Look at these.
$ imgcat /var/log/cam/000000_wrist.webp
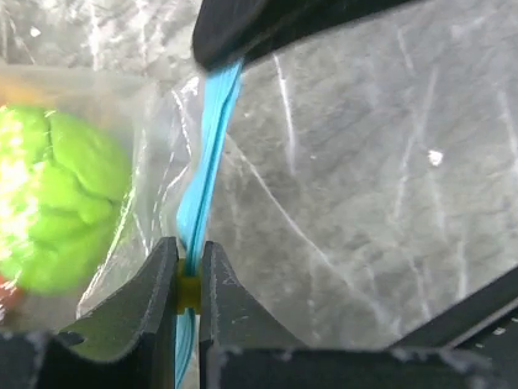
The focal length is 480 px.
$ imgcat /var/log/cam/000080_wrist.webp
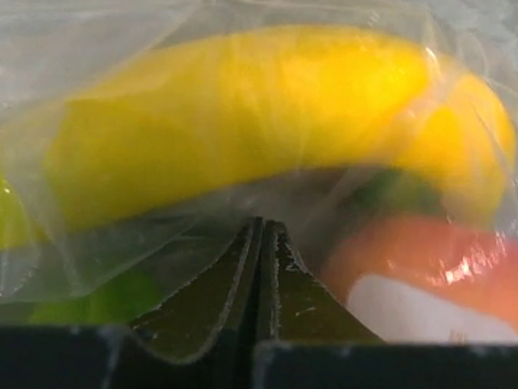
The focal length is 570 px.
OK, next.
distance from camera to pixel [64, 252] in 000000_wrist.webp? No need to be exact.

6 in.

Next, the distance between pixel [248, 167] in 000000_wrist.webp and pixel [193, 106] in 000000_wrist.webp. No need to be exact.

2 in.

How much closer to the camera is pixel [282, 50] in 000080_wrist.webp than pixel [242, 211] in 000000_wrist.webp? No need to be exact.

5 in.

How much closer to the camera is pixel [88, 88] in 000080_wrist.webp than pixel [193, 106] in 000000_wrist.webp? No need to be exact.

5 in.

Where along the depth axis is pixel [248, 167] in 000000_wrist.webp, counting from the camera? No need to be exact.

11 in.

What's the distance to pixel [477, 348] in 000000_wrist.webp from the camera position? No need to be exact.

10 in.

